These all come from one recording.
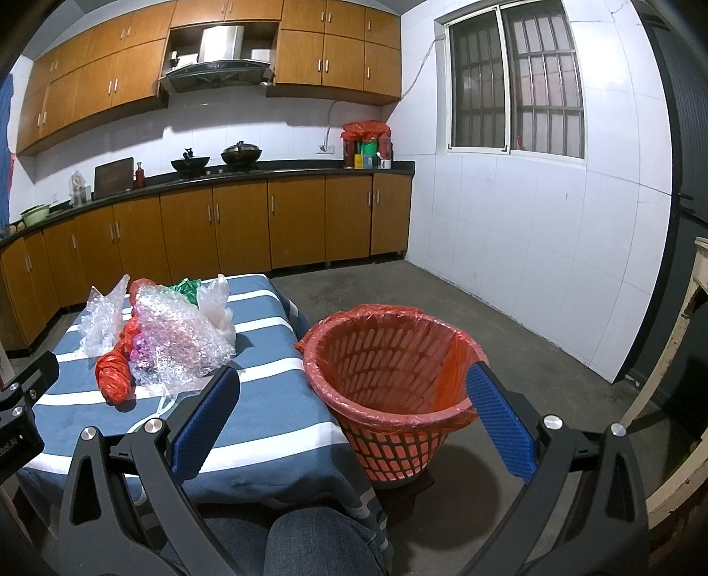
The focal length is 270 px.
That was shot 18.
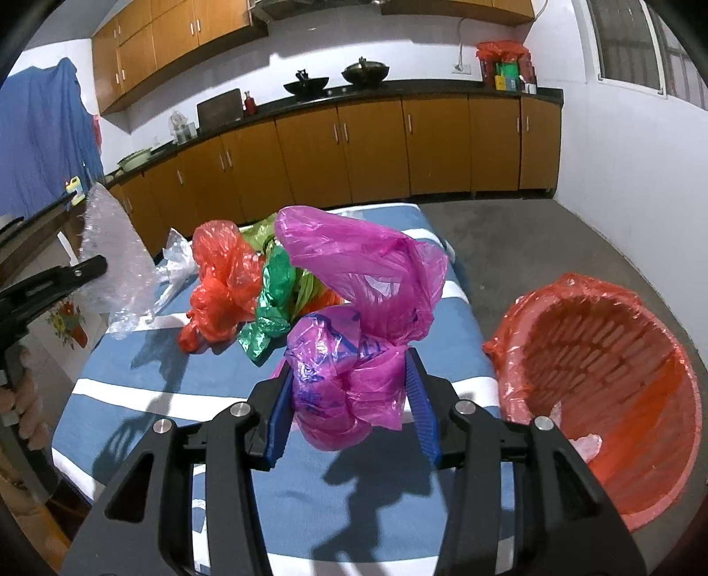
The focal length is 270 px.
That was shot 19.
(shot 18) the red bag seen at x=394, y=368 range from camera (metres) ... 0.5
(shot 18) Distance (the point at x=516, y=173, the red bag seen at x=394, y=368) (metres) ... 1.4
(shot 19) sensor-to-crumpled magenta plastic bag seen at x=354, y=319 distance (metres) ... 0.1
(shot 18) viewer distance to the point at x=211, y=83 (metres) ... 1.5
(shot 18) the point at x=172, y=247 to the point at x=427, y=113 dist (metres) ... 2.1
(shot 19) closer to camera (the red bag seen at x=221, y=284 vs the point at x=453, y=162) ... red bag seen at x=221, y=284
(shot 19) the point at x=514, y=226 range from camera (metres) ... 1.4
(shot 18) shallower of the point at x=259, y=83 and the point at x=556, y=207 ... point at x=556, y=207
